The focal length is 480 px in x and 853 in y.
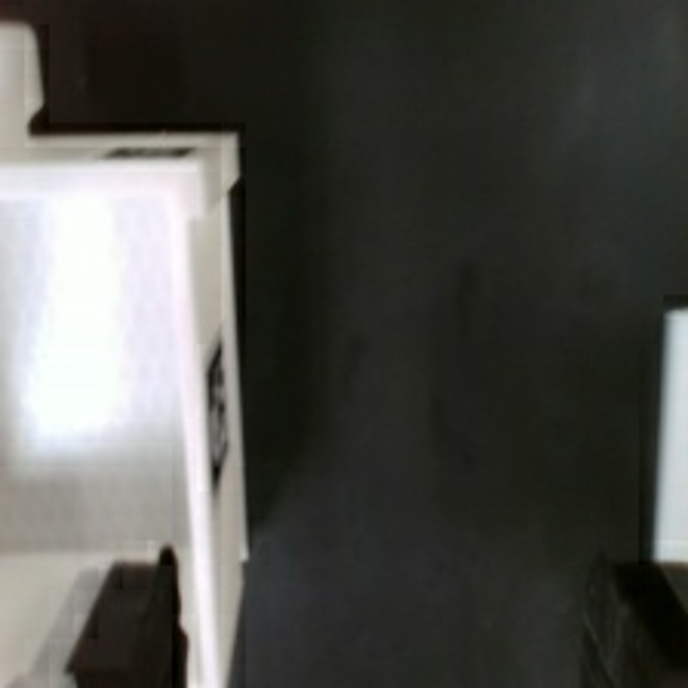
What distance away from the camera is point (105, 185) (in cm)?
10.9

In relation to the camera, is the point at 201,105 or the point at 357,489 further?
the point at 357,489

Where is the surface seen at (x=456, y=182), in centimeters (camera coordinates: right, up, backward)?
(3.4, 2.8, -15.5)

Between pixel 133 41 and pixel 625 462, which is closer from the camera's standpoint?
pixel 133 41

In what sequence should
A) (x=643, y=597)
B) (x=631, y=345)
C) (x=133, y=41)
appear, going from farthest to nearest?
(x=631, y=345)
(x=133, y=41)
(x=643, y=597)

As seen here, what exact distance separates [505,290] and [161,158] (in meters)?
0.108

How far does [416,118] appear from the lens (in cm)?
15.1

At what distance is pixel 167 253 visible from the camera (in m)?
0.155

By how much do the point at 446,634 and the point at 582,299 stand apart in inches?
3.28

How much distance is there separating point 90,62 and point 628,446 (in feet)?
0.623

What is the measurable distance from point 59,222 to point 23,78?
0.027 meters

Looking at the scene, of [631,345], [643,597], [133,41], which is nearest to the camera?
[643,597]

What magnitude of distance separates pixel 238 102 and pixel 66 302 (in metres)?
0.067

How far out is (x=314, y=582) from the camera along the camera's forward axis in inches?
6.96

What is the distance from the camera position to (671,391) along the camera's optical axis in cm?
16.9

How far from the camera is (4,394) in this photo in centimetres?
16.1

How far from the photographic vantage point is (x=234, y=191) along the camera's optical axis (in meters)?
0.153

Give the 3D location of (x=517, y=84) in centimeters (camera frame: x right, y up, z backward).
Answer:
(5.2, 4.4, -15.1)

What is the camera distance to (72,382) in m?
0.161

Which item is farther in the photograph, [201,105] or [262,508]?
[262,508]

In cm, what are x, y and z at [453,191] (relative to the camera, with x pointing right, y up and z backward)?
(3.3, 2.6, -15.5)

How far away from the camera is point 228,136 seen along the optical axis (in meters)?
0.150
